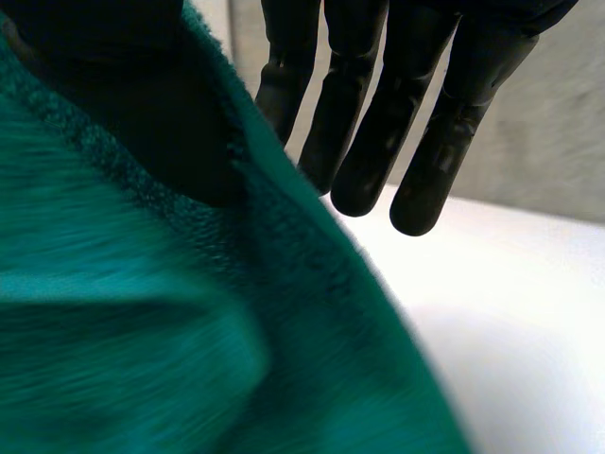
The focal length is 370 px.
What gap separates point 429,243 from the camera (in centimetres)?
41.7

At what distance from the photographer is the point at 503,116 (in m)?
0.510

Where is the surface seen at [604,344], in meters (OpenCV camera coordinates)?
(0.209, 0.083, 0.252)

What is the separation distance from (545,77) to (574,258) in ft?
0.787

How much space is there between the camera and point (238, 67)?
851 mm

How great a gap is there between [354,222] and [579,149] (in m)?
0.295

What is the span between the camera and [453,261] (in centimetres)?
37.3

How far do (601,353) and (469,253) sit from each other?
15.8 centimetres

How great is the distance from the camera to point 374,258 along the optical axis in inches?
15.15

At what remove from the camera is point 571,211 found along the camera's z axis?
484 millimetres

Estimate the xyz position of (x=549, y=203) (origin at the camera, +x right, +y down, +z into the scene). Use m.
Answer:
(0.339, -0.027, 0.499)

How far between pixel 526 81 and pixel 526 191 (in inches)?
5.74

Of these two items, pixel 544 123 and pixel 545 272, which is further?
pixel 544 123

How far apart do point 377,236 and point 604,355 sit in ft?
0.770

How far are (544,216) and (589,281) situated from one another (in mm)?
191

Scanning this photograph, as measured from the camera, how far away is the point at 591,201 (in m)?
0.468

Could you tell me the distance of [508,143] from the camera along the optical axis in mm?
514

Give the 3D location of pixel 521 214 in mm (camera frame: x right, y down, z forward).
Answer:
(300, -13, 500)

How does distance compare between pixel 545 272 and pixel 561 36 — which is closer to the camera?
pixel 545 272

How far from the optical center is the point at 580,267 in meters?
0.357
